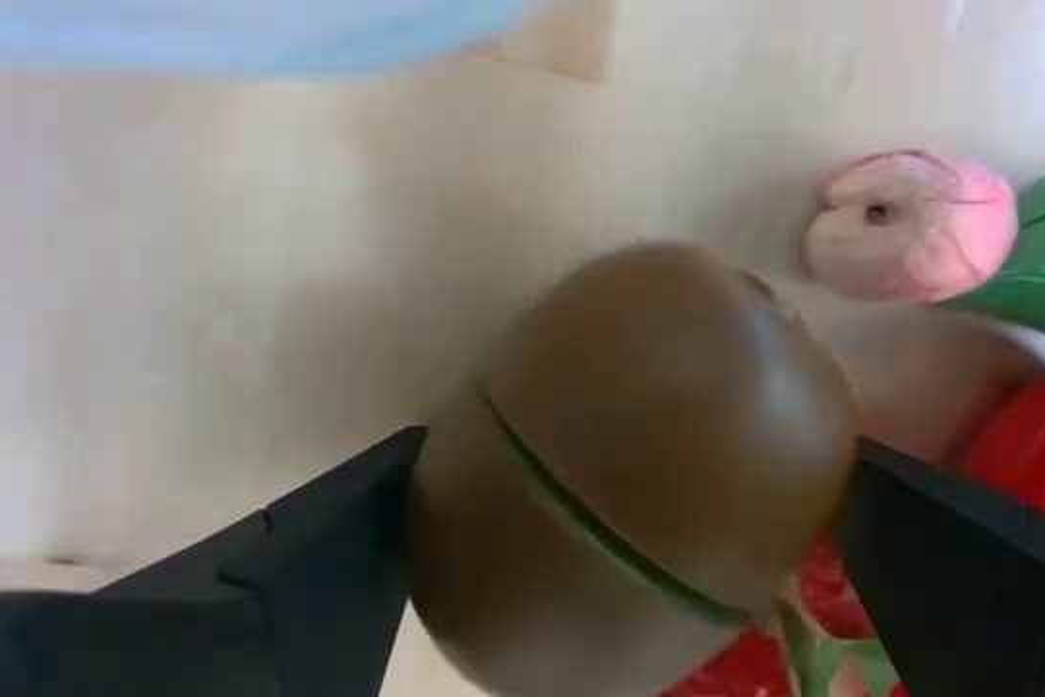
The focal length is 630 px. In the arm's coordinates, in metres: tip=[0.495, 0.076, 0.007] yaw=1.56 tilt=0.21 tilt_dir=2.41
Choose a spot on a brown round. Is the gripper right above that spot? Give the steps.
Brown round: pixel (544, 368)
Going straight down, the gripper lands at: (645, 457)
Offset right in the image ≈ -0.019 m
Offset up in the image ≈ 0.022 m
Image right, in the arm's axes = (cos(yaw), sin(yaw)) = (cos(1.56), sin(1.56)) = (0.011, 1.000)
Image up, in the arm's axes = (-sin(yaw), cos(yaw)) = (-1.000, 0.011)
Move = offset right × image right + offset up × image up = -0.019 × (0.011, 1.000) + 0.022 × (-1.000, 0.011) = (-0.022, -0.019) m
Goal = tip + move = (0.495, 0.076) + (-0.022, -0.019) = (0.473, 0.057) m
Distance to move = √((-0.022)² + (-0.019)²) = 0.029 m
Lined up (within 0.02 m)? 0.029 ≥ 0.02, so no
